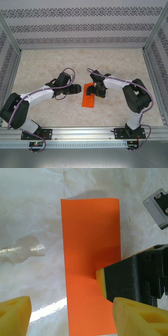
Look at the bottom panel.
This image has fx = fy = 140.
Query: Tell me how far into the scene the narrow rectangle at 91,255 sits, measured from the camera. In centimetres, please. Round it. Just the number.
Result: 20
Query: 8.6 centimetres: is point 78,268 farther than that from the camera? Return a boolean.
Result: True
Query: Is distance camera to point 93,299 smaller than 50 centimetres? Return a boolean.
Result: True
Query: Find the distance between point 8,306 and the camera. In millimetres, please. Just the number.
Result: 72
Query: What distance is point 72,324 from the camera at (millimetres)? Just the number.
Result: 185
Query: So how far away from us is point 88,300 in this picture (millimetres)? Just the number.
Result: 201
